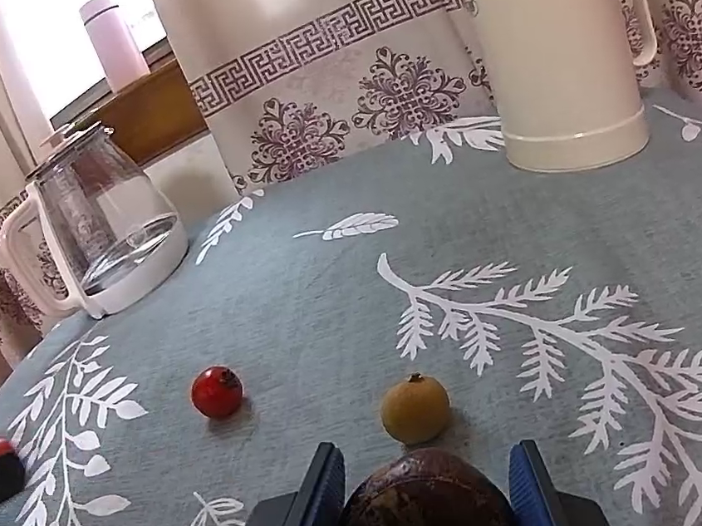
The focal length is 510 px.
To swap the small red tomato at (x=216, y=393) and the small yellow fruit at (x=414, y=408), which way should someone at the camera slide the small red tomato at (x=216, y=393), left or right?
right
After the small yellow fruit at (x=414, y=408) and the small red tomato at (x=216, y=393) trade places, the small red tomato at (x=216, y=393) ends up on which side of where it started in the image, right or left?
right
